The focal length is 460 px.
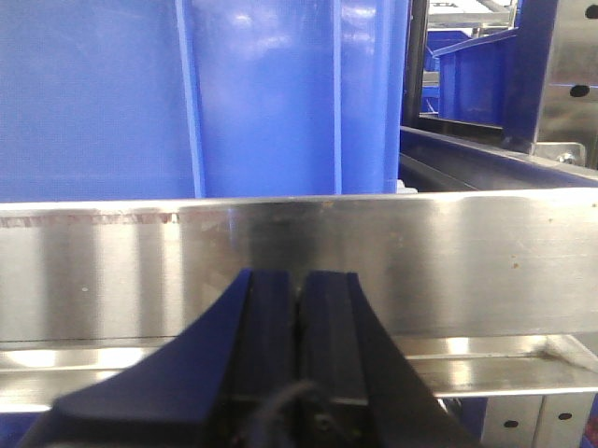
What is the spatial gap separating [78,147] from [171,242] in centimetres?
5.8

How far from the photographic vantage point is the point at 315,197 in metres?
0.181

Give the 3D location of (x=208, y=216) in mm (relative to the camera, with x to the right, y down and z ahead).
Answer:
(-30, 5, 172)

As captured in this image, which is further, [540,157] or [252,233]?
[540,157]

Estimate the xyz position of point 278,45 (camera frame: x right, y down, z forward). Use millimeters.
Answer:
(-4, -61, 177)

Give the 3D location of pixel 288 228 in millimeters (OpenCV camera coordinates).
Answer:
(0, 9, 175)

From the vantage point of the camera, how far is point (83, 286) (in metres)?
0.187

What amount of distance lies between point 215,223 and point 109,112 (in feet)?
0.203

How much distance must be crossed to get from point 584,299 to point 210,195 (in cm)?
16.5

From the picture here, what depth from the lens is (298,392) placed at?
7.3cm

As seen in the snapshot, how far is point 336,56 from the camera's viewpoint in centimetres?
19.0

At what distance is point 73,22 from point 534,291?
21.4 cm

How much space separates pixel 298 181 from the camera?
0.200 metres

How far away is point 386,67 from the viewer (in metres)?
0.219

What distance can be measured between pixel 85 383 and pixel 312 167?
15.5cm

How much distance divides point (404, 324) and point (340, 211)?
0.060 m

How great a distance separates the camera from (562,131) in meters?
0.277

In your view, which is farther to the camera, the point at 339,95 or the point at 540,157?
the point at 540,157

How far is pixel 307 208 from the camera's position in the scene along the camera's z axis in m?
0.173

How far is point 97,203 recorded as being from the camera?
173 millimetres
